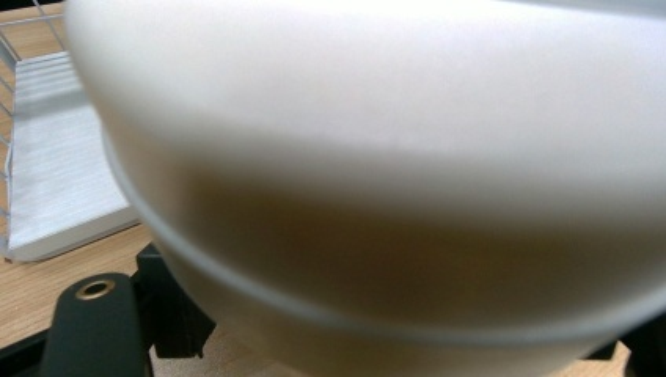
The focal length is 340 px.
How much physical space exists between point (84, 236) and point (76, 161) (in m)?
0.041

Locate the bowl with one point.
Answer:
[377,157]

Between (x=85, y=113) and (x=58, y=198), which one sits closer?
(x=58, y=198)

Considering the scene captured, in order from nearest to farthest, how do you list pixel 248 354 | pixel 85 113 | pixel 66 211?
pixel 248 354 → pixel 66 211 → pixel 85 113

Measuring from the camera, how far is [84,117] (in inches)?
6.96

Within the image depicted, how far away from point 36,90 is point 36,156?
0.057 m

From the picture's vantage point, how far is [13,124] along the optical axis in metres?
0.172

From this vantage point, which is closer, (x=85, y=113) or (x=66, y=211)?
(x=66, y=211)

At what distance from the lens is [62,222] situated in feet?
0.447

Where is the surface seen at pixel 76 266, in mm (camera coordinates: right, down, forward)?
(-107, 32, 140)

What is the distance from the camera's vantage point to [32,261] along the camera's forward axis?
141 mm

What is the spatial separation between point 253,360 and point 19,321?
0.089m

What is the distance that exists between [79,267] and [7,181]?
5.7cm

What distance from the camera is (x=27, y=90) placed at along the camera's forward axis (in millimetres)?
190

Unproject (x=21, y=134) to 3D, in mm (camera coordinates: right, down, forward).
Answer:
(-155, -27, 168)

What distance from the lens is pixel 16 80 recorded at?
19.5cm

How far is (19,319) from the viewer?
12.6 centimetres

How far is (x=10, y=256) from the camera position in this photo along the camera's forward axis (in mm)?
133
